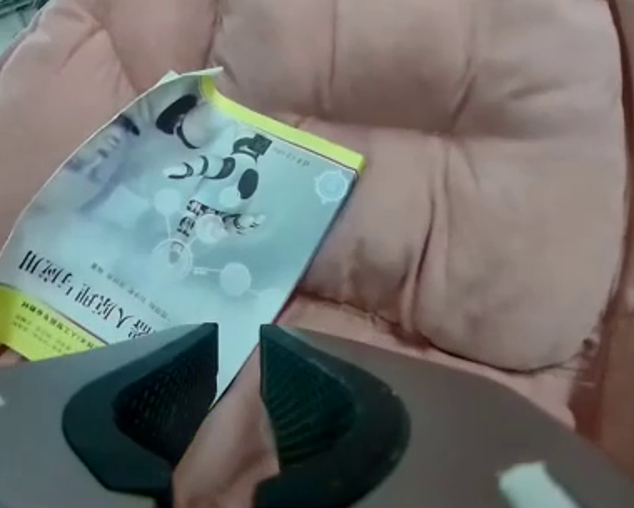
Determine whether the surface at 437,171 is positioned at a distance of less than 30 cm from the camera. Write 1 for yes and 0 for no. 1
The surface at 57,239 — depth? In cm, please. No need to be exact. 11 cm
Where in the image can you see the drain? This photo doesn't show any drain.
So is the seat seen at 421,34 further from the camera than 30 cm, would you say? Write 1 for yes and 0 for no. 0
